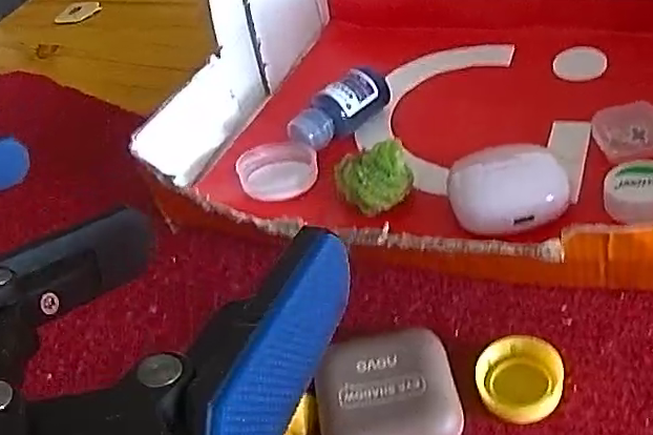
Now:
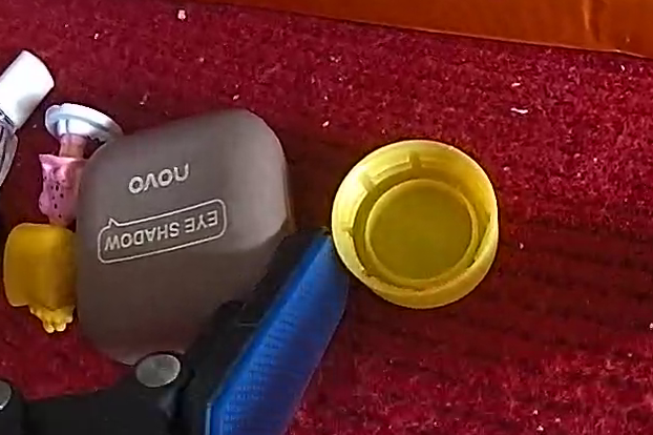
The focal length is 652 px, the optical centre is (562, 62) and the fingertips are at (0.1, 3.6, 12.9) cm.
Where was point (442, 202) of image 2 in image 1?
[528, 369]
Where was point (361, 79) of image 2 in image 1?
[473, 308]
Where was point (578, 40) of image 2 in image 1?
[596, 283]
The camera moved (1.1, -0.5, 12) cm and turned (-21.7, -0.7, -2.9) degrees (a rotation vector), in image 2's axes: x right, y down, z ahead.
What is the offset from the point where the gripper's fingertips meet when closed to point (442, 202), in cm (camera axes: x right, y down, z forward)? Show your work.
Same point in image 1: (528, 369)
Lens distortion: too large to triangulate
Depth ≈ 11.9 cm
Right of the camera = (x - centre x) × depth / focal length = (442 - 562) × 11.9 / 652 = -2.2 cm
Down from the camera = (y - centre y) × depth / focal length = (202 - 62) × 11.9 / 652 = 2.6 cm
Offset = (right, down, depth) - fingertips = (-2.2, 2.6, 11.9) - (0.1, 3.6, 12.9) = (-2.3, -1.0, -1.0) cm
Is that point where the fingertips would close? maybe
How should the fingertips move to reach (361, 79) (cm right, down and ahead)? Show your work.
Same point in image 1: (473, 308)
Lens distortion: large, but it mostly cancels out here
With the camera's turn undone = (473, 308) rotated by (21.7, 0.7, 2.9) degrees = (481, 46)
Shift in x = 481 - 361 = 120 px
Pixels from centre = 481 - 562 = -81 px
Depth = (focal length × move right - pixels from centre × move ahead) / shift = (652 × 1.1 - (-81) × 12) / 120 = (717.2 - (-972)) / 120 = 1689.2 / 120 = 14.1 cm
Right of the camera ≈ -4.5 cm
Down from the camera ≈ 0.4 cm
Offset = (right, down, depth) - fingertips = (-4.5, 0.4, 14.1) - (0.1, 3.6, 12.9) = (-4.6, -3.2, 1.2) cm
Is that point where the fingertips would close? no
